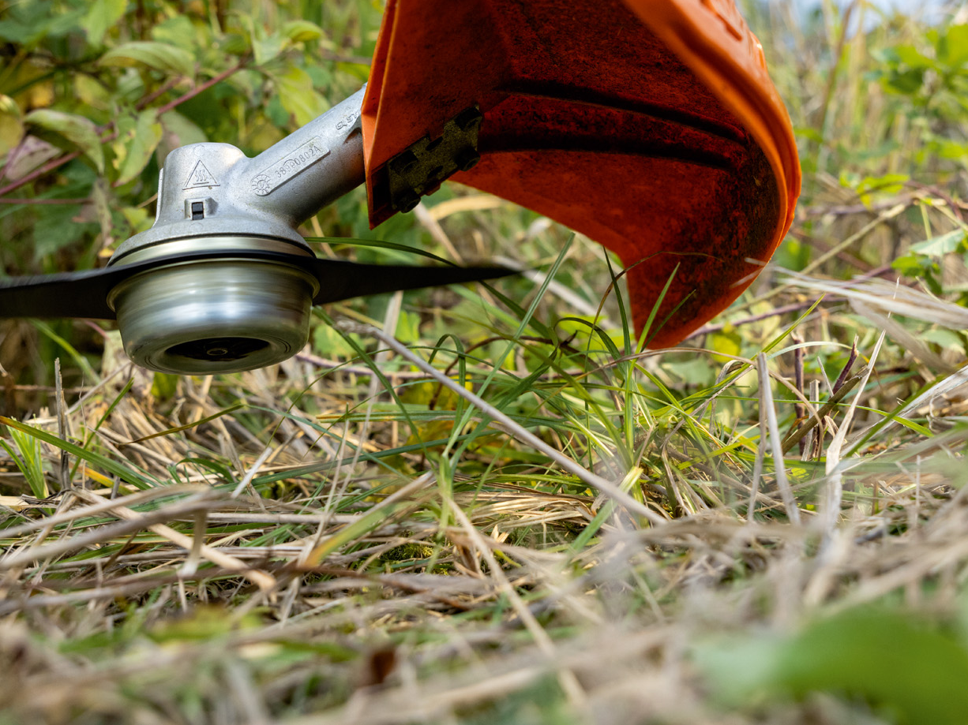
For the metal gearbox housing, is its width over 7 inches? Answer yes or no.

no

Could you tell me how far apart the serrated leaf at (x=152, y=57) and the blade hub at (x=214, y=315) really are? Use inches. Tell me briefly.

7.9 inches

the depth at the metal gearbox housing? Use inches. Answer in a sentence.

It's about 16.8 inches away.

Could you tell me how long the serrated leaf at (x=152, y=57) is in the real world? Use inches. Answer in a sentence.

It's about 2.0 inches long.

